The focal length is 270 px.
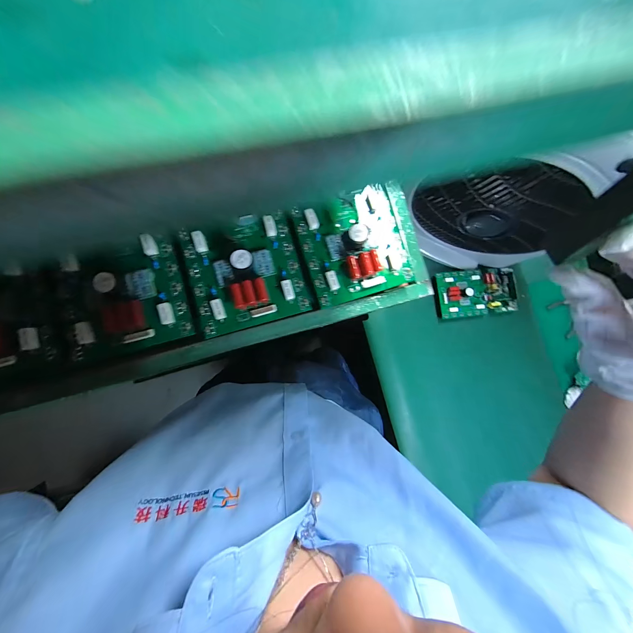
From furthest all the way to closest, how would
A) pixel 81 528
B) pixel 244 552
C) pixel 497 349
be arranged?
pixel 497 349
pixel 81 528
pixel 244 552

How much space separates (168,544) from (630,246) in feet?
1.17

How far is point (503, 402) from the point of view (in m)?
0.71

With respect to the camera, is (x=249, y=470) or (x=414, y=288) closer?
(x=249, y=470)

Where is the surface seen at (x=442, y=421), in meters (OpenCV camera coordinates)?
(0.351, 0.292, 0.763)

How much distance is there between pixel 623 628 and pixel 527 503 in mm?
89

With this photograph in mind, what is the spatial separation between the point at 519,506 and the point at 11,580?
428 millimetres

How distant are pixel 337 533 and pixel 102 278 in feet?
1.02

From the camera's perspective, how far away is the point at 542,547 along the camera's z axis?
24.5cm

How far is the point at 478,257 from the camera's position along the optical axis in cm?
75.1

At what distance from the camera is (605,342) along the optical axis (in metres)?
0.19

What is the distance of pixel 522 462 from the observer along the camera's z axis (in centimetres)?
64.8

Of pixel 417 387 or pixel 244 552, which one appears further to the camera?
pixel 417 387

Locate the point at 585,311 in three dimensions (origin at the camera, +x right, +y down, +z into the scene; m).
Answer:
(0.185, -0.003, 0.188)

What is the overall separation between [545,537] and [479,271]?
2.086 ft

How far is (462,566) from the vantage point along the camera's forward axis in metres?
0.21

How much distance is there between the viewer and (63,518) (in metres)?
0.21

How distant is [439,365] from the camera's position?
78.6 centimetres

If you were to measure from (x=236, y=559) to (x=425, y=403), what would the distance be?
722 mm

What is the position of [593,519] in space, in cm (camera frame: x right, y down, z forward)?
(26.5, 19.4, 26.2)

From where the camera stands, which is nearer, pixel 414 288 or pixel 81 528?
pixel 81 528

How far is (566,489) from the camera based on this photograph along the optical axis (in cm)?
28.9

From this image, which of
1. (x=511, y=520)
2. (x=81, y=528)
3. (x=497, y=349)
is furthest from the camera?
(x=497, y=349)
